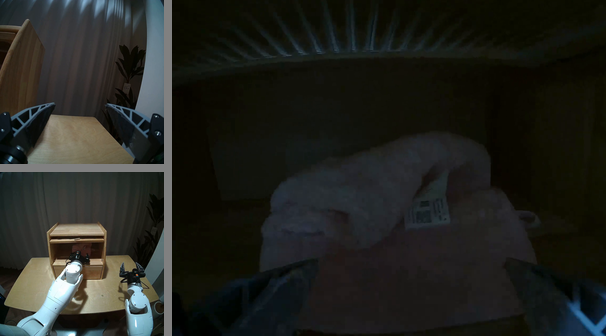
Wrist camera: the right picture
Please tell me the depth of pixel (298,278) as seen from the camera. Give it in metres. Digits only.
0.096

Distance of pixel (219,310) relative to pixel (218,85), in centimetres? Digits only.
31.6

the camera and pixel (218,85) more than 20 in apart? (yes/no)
no

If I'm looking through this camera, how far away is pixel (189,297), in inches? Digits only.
6.0

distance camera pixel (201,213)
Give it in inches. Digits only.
11.5

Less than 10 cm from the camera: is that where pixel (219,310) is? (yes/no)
yes

